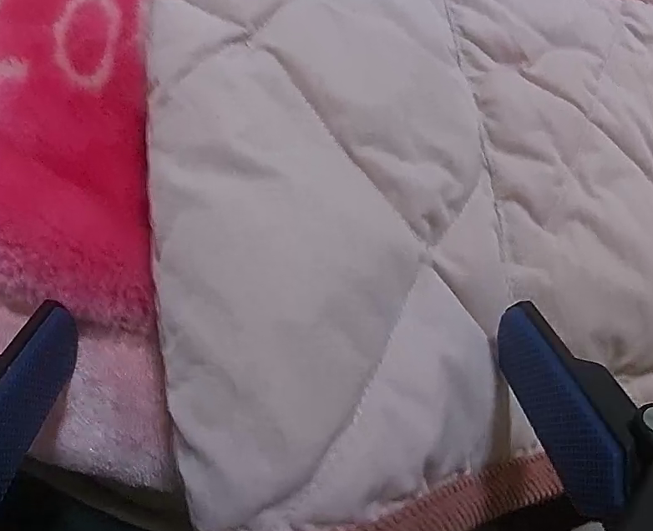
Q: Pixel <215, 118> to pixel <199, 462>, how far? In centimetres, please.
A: ~7.2 cm
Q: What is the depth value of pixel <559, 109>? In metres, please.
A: ~0.146 m
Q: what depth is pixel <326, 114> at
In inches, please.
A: ~4.7 in
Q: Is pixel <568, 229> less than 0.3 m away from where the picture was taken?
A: Yes
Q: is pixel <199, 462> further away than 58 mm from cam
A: Yes
